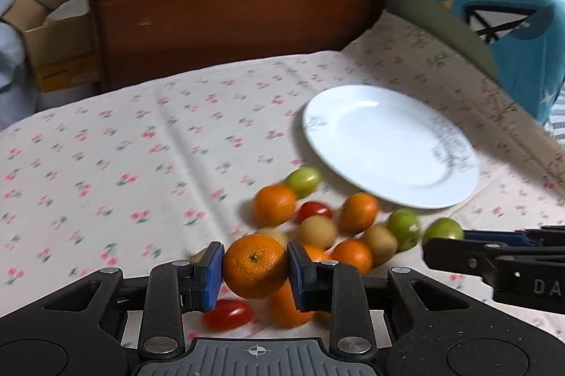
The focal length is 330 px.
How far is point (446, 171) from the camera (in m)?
0.313
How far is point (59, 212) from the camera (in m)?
0.243
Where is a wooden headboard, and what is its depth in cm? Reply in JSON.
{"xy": [231, 11], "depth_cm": 42.2}
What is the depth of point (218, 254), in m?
0.130
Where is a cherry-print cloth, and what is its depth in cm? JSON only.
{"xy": [103, 173], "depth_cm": 28.0}
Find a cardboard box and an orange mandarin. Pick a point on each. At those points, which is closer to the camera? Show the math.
Cardboard box: at (50, 41), depth: about 45.3 cm
Orange mandarin: at (254, 265), depth: about 13.0 cm
Comparison: 13.0 < 45.3
Answer: orange mandarin
